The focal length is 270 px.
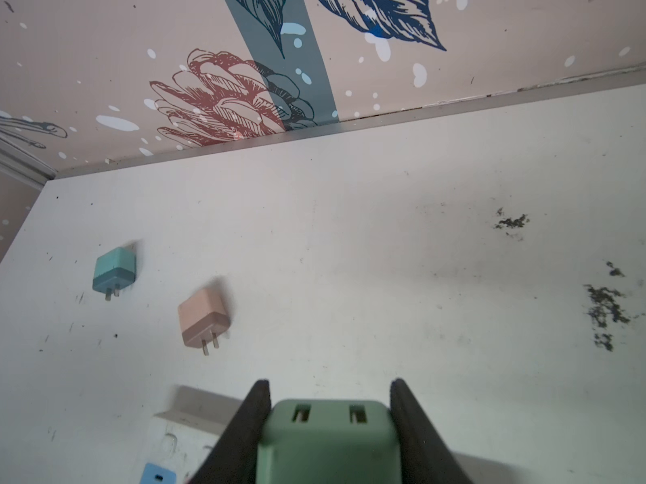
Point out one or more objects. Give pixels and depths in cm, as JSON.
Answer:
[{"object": "green plug", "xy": [327, 440], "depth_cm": 7.5}]

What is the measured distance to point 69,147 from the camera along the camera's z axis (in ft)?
1.718

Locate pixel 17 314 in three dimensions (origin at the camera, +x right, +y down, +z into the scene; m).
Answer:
(-0.453, 0.100, 0.417)

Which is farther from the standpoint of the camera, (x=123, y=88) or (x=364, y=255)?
(x=123, y=88)

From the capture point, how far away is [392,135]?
1.104 ft

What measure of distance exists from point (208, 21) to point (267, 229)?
0.763 ft

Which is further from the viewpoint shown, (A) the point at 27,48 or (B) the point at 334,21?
(A) the point at 27,48

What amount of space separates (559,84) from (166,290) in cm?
53.1

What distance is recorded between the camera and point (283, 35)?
316mm

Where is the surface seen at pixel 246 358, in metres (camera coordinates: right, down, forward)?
(-0.077, 0.111, 0.281)

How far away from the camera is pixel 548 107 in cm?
28.6

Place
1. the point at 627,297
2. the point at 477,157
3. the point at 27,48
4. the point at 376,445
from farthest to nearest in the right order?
the point at 27,48
the point at 477,157
the point at 627,297
the point at 376,445

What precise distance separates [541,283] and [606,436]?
4.02 inches

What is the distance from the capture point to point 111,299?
1.221 ft

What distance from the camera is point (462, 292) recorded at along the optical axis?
244 mm

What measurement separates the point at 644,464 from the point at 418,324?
15.6cm

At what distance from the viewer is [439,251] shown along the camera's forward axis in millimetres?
264

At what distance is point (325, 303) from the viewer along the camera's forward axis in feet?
0.917
